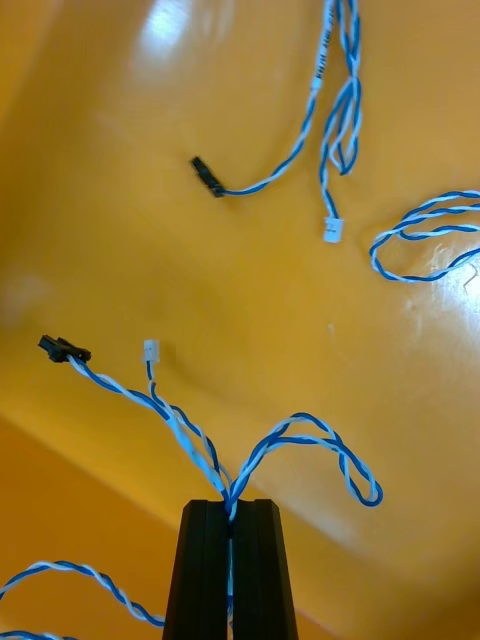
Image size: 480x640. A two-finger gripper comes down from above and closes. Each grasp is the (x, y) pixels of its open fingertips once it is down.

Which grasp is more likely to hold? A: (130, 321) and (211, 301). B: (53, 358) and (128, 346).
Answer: B

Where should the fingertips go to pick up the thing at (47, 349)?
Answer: [[48, 367], [128, 318]]

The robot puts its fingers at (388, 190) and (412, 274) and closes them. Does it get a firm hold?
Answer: Yes

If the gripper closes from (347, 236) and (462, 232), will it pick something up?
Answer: Yes

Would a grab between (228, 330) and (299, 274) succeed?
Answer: No

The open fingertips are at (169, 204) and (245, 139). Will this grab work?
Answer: Yes

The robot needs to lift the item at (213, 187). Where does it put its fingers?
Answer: [[182, 205], [241, 151]]

